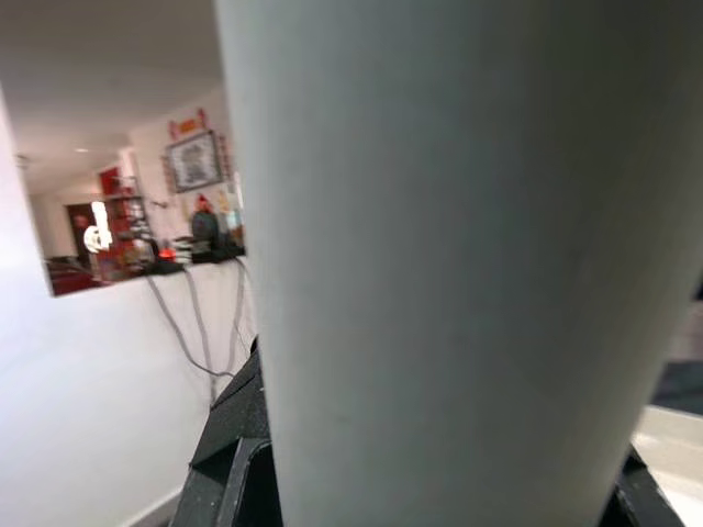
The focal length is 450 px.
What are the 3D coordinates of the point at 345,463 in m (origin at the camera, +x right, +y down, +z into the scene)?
(-0.001, 0.026, 0.056)

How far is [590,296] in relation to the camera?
44 millimetres

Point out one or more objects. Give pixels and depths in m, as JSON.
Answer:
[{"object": "leg", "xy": [460, 265], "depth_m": 0.048}]

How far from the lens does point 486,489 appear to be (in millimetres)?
51

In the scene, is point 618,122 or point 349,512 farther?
point 349,512

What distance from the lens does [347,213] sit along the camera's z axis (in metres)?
0.048

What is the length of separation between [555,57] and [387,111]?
0.053 ft

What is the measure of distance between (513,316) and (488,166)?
1.6 centimetres

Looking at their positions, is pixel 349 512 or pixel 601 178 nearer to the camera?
pixel 601 178

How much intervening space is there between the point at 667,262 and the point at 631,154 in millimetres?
12

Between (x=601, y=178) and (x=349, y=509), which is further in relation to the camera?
(x=349, y=509)

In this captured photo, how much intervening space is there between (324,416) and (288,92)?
38 mm

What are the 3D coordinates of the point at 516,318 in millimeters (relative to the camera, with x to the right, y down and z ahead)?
(17, 6, 46)

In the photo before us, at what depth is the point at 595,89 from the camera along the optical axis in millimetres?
40

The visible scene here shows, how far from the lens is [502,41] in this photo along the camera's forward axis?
39 mm

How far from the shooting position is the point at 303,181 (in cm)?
4.8

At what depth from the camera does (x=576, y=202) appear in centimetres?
4.4

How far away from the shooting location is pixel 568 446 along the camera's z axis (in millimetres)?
48
